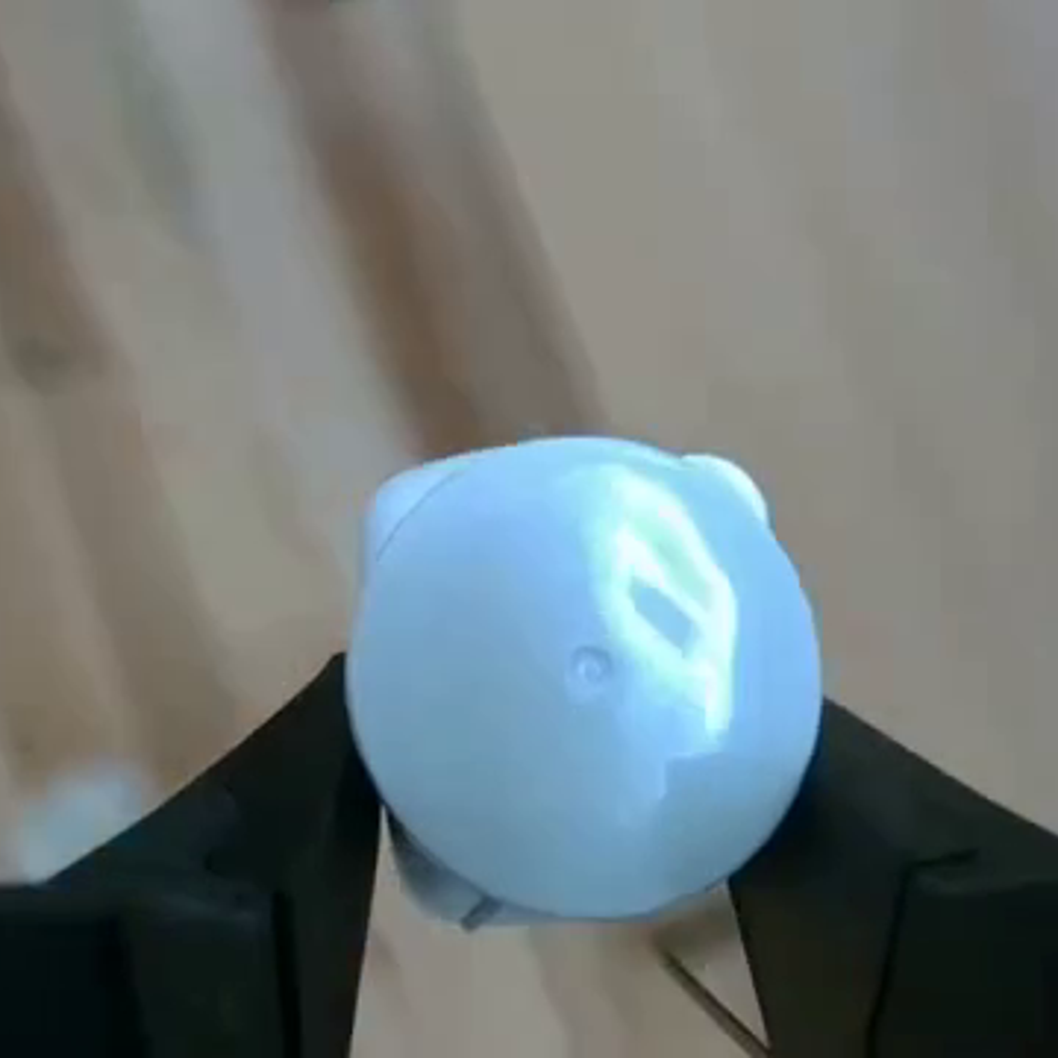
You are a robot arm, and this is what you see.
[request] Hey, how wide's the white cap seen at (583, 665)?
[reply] About 0.04 m.
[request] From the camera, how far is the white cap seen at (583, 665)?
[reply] About 0.07 m.
